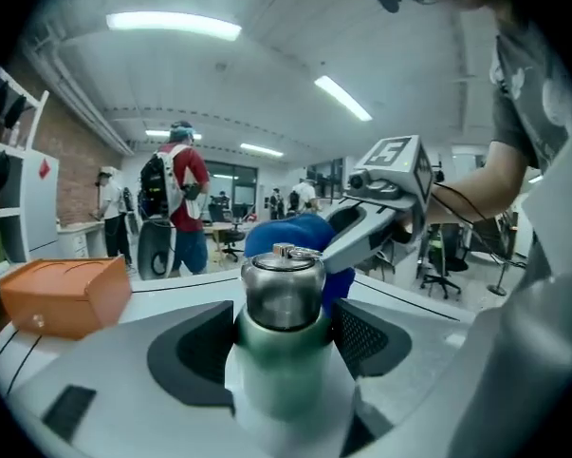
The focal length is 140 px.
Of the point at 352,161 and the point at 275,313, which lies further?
the point at 352,161

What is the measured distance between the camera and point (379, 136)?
2.702 metres

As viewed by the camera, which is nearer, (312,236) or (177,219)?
(312,236)

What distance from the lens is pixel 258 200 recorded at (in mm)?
5177

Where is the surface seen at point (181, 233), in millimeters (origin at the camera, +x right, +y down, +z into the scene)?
(-799, 33, 957)

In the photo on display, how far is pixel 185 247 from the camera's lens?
0.989 metres

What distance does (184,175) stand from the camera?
0.908 meters

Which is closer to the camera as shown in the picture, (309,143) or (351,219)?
(351,219)

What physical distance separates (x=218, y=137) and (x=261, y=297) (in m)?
4.447

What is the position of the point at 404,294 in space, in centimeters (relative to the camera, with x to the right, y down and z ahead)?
(26.6, 14.6, 25.2)

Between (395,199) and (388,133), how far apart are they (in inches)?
152.67

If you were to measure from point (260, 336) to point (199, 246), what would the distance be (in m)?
1.216

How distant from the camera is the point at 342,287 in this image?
14.7cm

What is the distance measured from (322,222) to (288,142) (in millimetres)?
4227

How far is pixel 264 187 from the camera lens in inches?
203.64

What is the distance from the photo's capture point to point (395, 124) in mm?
2140

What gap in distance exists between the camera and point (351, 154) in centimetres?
403.5
